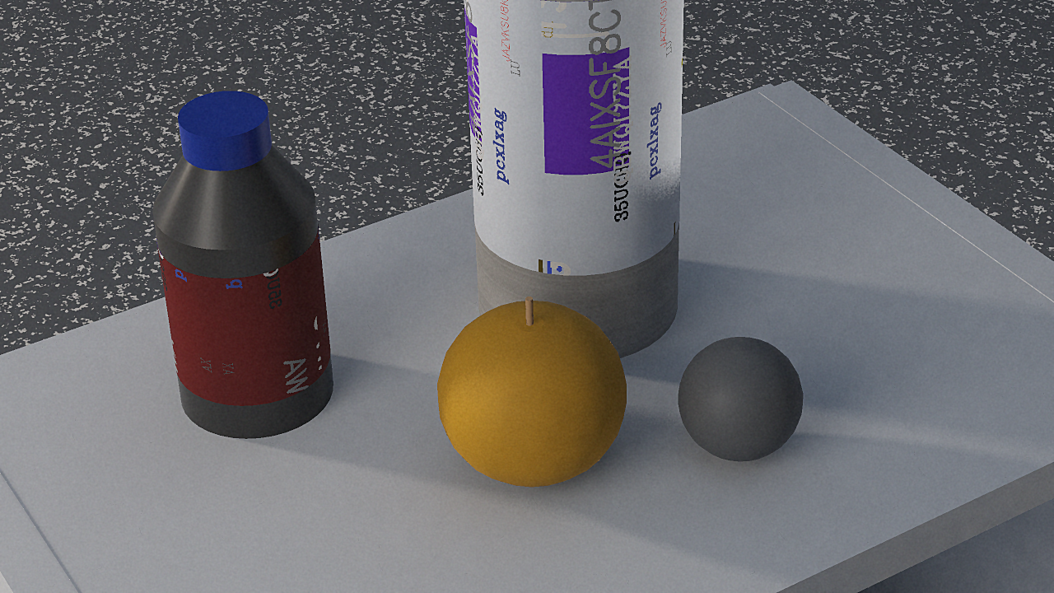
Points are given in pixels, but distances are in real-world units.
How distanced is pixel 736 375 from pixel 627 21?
0.12 metres

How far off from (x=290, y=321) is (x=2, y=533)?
0.12 meters

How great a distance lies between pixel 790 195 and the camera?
0.89 meters

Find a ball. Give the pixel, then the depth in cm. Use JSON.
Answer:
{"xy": [740, 399], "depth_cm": 73.1}

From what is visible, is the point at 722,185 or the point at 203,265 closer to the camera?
the point at 203,265

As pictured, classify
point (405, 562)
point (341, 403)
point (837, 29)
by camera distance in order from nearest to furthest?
point (405, 562), point (341, 403), point (837, 29)

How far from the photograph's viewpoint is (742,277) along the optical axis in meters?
0.85

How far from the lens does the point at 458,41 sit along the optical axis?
2261 mm

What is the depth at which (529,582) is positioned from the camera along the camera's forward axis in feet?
2.34

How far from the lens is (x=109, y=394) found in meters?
0.80

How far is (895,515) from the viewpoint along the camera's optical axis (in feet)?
2.41

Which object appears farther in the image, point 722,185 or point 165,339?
point 722,185

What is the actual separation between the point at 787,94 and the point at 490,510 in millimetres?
297

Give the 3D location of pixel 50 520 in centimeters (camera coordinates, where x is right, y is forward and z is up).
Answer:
(-16.2, 74.2, -7.6)

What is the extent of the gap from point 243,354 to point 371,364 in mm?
69

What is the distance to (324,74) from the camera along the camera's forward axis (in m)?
2.21

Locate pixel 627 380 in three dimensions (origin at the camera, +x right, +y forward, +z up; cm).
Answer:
(3.6, 79.7, -3.0)

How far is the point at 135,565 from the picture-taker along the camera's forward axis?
72.3 centimetres
